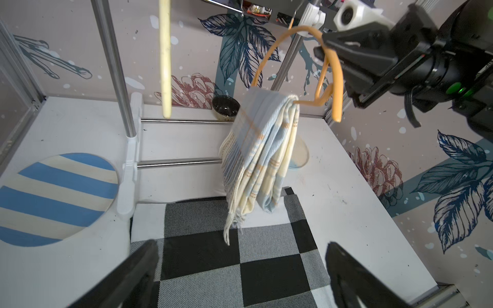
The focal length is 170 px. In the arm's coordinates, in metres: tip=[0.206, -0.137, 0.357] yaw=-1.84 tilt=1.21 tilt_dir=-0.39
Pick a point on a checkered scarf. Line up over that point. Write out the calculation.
Checkered scarf: at (255, 150)
Spot straight below the gripper: (191, 294)
Offset right in the picture ~ 0.049 m
Offset up in the picture ~ 0.154 m
Picture right, in the arm's axes = (cos(yaw), sin(yaw)) = (cos(-1.84), sin(-1.84)) = (-0.266, -0.964)
Picture up, in the arm's axes = (-sin(yaw), cos(yaw)) = (0.964, -0.266)
Move = offset right * picture right + offset up * picture up = 0.049 * (-0.266, -0.964) + 0.154 * (0.964, -0.266) = (0.135, -0.088) m
Goal = tip + move = (0.206, -0.137) + (0.135, -0.088) = (0.341, -0.225) m
Distance to move = sqrt(0.135**2 + (-0.088)**2) = 0.161 m
Already lined up (within 0.02 m)? 0.161 >= 0.02, so no
